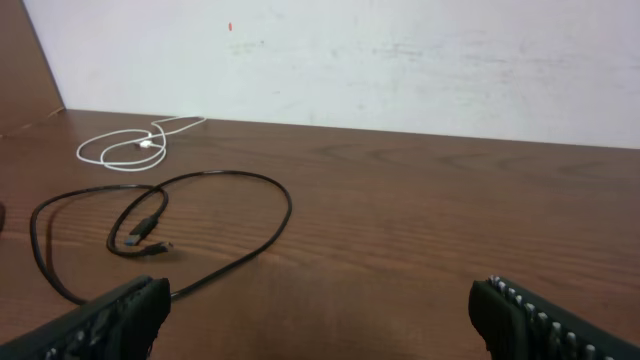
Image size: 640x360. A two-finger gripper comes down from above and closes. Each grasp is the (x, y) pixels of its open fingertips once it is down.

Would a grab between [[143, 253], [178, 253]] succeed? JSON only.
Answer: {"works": false, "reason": "slips"}

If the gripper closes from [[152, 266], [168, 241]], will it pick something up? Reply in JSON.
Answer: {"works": true}

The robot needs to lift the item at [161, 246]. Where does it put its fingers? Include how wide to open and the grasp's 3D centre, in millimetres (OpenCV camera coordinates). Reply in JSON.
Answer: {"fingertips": [[147, 267], [172, 239]], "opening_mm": 40, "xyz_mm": [-161, 72, 320]}

